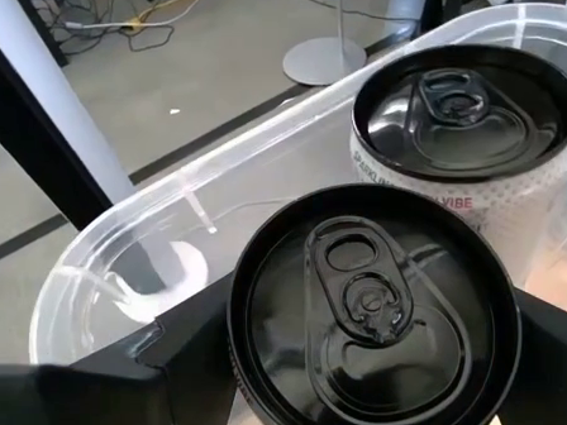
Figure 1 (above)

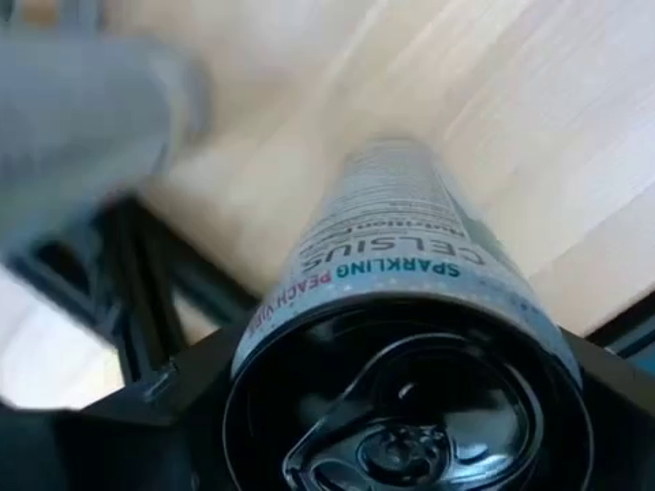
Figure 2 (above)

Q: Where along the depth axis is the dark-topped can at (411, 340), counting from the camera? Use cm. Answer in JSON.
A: {"value_cm": 6.1}
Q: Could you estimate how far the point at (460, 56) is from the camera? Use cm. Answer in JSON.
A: {"value_cm": 18.5}
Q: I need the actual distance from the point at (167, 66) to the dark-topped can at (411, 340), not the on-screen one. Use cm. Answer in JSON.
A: {"value_cm": 16.7}
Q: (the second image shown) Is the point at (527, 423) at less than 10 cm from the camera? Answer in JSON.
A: {"value": true}
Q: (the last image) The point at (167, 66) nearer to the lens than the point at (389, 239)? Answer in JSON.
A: {"value": false}
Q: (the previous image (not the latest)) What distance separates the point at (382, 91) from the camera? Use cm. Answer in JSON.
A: {"value_cm": 12.9}
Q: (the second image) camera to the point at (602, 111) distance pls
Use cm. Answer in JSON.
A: {"value_cm": 18.7}
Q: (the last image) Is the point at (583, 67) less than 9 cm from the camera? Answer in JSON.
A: {"value": false}
